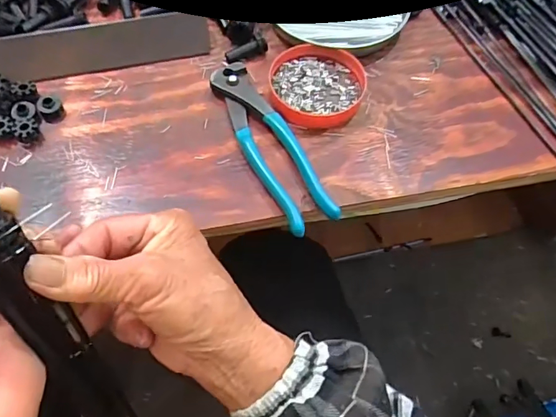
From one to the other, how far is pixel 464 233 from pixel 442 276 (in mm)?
146

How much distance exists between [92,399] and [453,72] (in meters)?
0.43

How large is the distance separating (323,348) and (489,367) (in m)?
0.96

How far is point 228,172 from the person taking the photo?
36.7 centimetres

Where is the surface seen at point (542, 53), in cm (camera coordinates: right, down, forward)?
(23.7, -13.9, 43.6)

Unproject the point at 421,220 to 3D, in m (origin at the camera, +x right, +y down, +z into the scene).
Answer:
(0.363, 0.029, 1.219)

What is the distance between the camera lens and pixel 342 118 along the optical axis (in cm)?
39.5

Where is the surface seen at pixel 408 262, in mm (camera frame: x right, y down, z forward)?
(319, 132, 1177)

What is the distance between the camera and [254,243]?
0.61 m

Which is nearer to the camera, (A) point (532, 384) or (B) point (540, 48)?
(B) point (540, 48)

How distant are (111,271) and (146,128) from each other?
181mm

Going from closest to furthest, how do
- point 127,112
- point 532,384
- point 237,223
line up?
point 237,223 → point 127,112 → point 532,384

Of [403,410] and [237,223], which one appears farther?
[237,223]

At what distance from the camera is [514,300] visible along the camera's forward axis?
1.19m

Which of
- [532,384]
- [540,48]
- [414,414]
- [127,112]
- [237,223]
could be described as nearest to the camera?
[414,414]

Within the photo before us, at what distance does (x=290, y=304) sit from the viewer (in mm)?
609

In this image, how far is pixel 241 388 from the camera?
0.819 feet

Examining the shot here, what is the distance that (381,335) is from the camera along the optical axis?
1093 mm

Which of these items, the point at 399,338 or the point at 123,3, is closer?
the point at 123,3

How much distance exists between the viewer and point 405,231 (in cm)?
121.7

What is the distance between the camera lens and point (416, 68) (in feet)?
1.41

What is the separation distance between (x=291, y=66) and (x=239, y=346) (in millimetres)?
262

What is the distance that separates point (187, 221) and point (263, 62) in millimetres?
209
